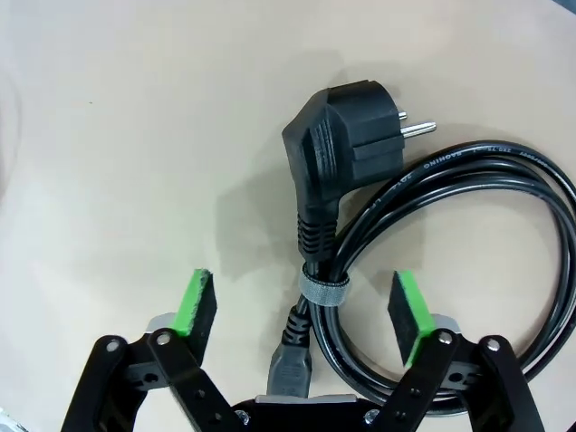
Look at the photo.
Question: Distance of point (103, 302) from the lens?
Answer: 7.1 in

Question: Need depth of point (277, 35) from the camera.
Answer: 4.8 in

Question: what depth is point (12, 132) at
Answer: 6.1 in

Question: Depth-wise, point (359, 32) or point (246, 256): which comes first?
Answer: point (359, 32)

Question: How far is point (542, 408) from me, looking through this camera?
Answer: 6.4 in

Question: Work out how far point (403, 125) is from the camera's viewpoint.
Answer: 4.9 in

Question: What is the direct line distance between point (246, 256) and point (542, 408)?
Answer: 9.8 in

